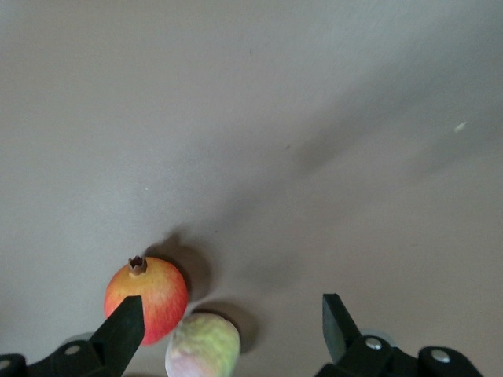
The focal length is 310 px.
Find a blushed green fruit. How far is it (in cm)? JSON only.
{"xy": [205, 343], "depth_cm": 28.6}
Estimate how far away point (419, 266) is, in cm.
26.6
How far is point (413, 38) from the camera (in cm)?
21.2
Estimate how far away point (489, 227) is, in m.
0.245
